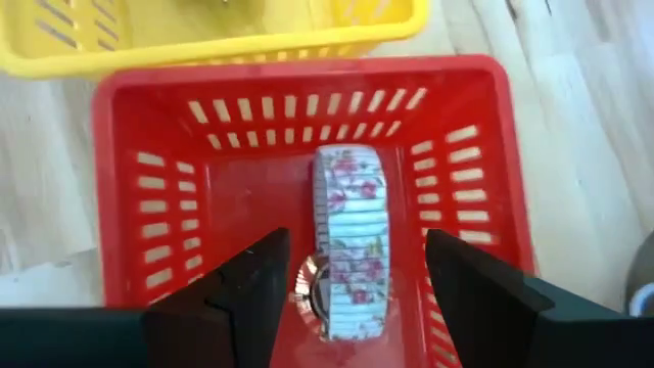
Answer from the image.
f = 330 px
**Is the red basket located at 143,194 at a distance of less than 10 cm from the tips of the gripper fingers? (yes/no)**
Yes

